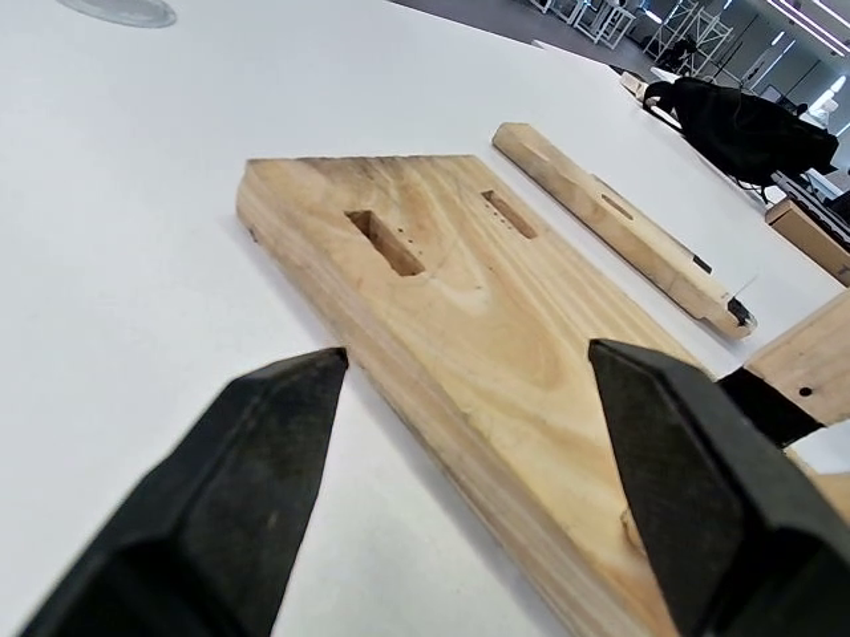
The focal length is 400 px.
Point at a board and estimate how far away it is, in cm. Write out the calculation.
Position in the image: (656, 255)
Endpoints: (503, 124), (749, 333)
Span in pixels = √((749 − 503)² + (333 − 124)²) = 323 px
True span ≈ 27.9 cm
Distance = focal length × true span / span in pixels = 400 × 27.9 / 323 = 34.6 cm
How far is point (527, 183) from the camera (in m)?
0.366
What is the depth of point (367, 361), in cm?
15.3
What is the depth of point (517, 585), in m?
0.133
